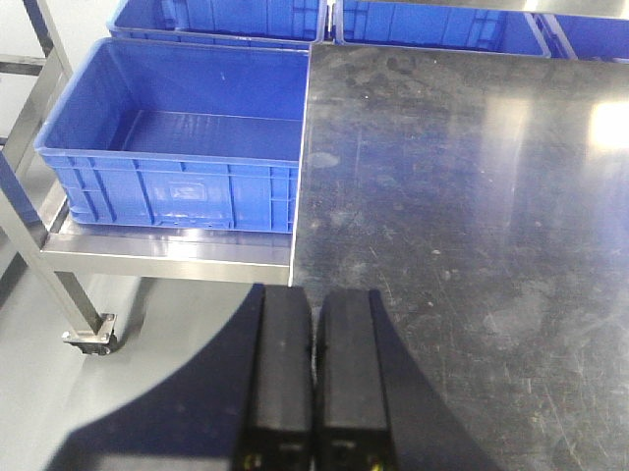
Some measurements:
> Need depth of the caster at x=93, y=339 from the camera. Use centimeters. A rough figure will do.
99
> what is distance of the spot at pixel x=480, y=426 to the camera
Use centimeters. A rough figure will do.
27
> how far away is the caster at x=93, y=339 from the spot at pixel x=407, y=443
Use centimeters. A rough figure will do.
105
> Let me know the depth of the spot at pixel x=407, y=443. Use centimeters. A rough figure will do.
7
> Which would the camera see as farther away: the spot at pixel x=391, y=213 or the spot at pixel x=150, y=93?
spot at pixel x=150, y=93
> What's the camera depth reading for the spot at pixel x=24, y=328? Use centimeters. A rough figure will do.
110
